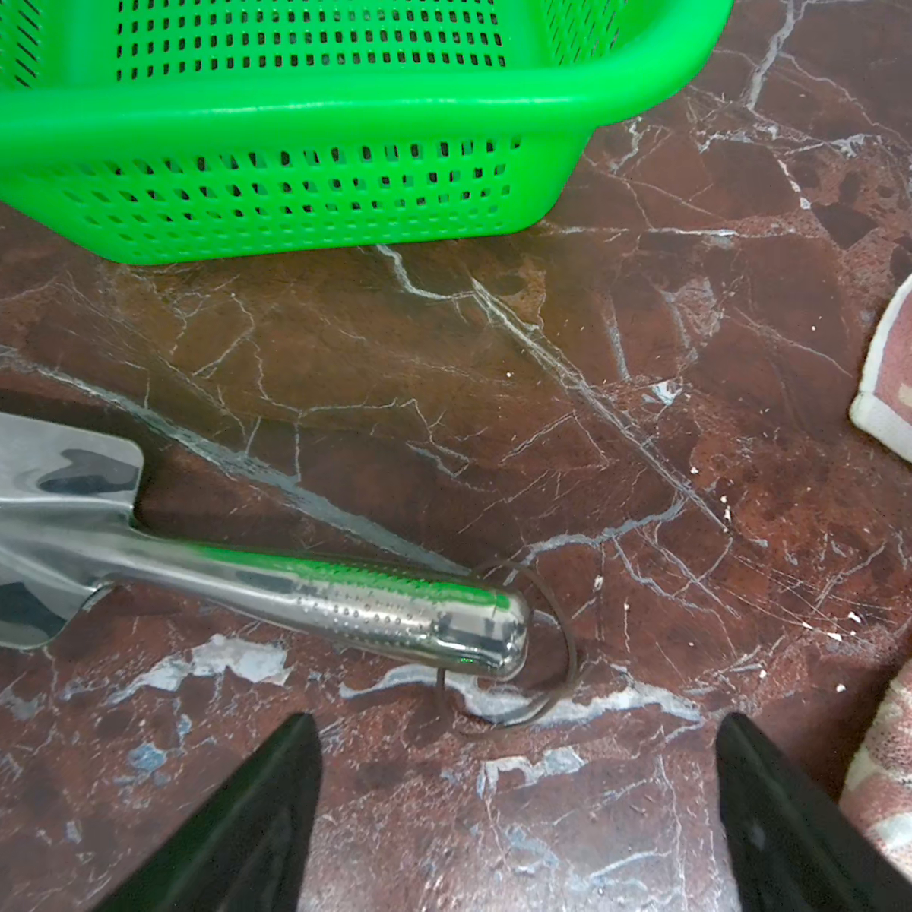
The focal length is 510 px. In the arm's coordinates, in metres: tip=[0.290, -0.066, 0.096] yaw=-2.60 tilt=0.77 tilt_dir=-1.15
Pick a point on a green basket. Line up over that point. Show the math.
Green basket: at (174, 128)
Going straight down, the gripper lands at: (483, 688)
Error right in the image ~ -0.075 m
Error up in the image ~ 0.118 m
Image right, in the arm's axes = (cos(yaw), sin(yaw)) = (cos(-2.60), sin(-2.60)) = (-0.857, -0.516)
Image up, in the arm's axes = (-sin(yaw), cos(yaw)) = (0.516, -0.857)
Move = error right * image right + error up * image up = -0.075 * (-0.857, -0.516) + 0.118 * (0.516, -0.857) = (0.125, -0.062) m
Target = tip + move = (0.290, -0.066) + (0.125, -0.062) = (0.415, -0.128) m
Length of the move = sqrt(0.125**2 + (-0.062)**2) = 0.140 m
Lined up before moving (within 0.02 m)? 0.140 >= 0.02, so no
